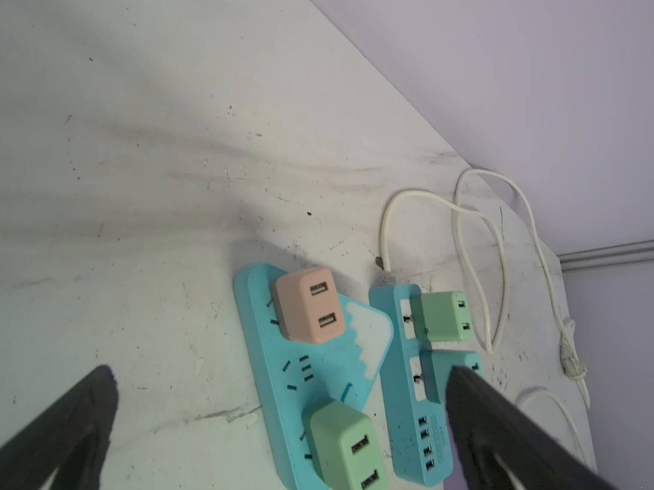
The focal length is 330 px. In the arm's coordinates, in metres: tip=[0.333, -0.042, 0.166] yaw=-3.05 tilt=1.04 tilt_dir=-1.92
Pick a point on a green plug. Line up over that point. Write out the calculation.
Green plug: pixel (341, 436)
Where the gripper would land: (140, 374)
Gap right in the picture ≈ 0.095 m
Gap up in the picture ≈ -0.031 m
Picture right, in the arm's axes = (cos(yaw), sin(yaw)) = (cos(-3.05), sin(-3.05)) = (-0.996, -0.091)
Picture up, in the arm's axes = (-sin(yaw), cos(yaw)) = (0.091, -0.996)
Move = gap right × picture right + gap up × picture up = 0.095 × (-0.996, -0.091) + (-0.031) × (0.091, -0.996) = (-0.097, 0.022) m
New position = tip + move = (0.333, -0.042) + (-0.097, 0.022) = (0.236, -0.020) m
Length of the move = √((-0.097)² + 0.022²) = 0.099 m
Already lined up (within 0.02 m)? 0.099 ≥ 0.02, so no
